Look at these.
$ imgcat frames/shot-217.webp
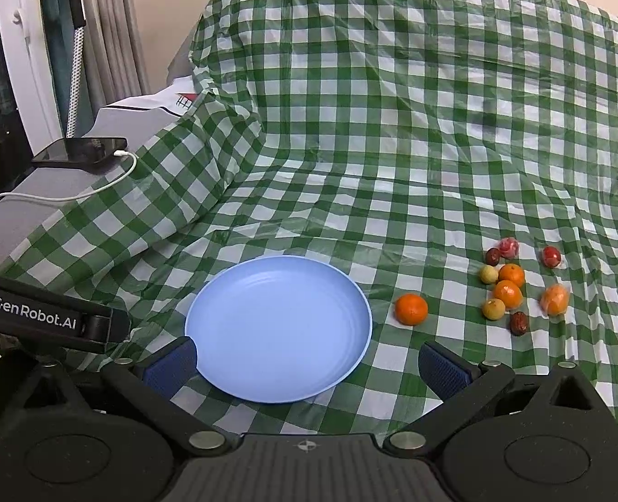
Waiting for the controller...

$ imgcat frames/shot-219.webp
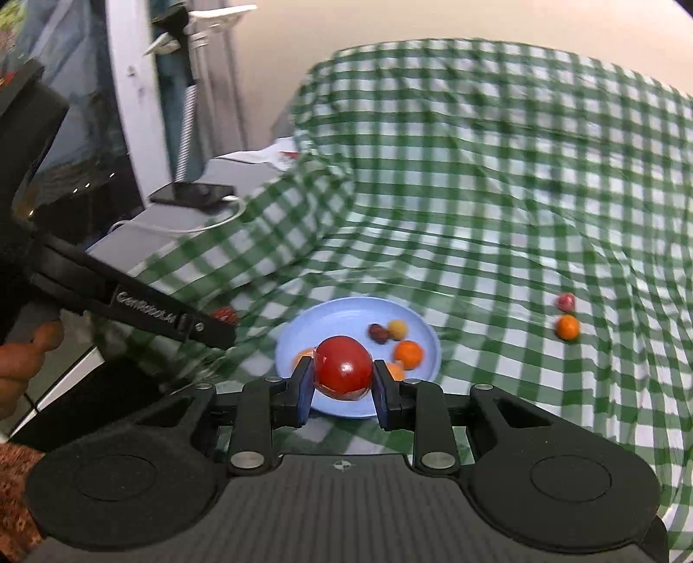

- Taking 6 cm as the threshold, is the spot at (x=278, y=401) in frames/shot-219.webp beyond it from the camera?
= Yes.
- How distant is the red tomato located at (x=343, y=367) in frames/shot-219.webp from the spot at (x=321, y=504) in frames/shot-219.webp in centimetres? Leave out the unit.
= 8.2
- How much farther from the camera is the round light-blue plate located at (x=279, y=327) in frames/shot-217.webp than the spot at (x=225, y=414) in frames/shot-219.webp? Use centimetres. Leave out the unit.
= 28.5
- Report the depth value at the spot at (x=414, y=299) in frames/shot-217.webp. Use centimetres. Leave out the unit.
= 36.7
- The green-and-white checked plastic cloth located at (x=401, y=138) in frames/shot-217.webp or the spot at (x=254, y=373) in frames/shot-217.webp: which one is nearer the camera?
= spot at (x=254, y=373) in frames/shot-217.webp
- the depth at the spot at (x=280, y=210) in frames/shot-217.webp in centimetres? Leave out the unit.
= 55.1
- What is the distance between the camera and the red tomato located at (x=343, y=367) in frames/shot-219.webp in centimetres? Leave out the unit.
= 12.7
